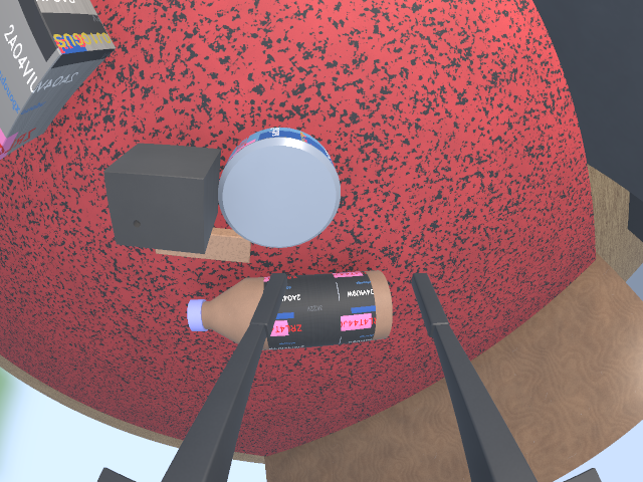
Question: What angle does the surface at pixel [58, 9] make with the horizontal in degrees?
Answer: 90 degrees.

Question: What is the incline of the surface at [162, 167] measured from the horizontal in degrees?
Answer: 90 degrees.

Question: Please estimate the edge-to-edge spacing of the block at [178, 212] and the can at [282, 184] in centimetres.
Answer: 0.5 cm.

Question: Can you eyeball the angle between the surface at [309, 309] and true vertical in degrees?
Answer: 39 degrees.

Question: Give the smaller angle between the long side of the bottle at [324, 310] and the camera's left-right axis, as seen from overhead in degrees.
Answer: 2 degrees.

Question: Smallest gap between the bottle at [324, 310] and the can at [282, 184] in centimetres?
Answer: 3.9 cm.

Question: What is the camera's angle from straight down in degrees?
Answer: 37 degrees.

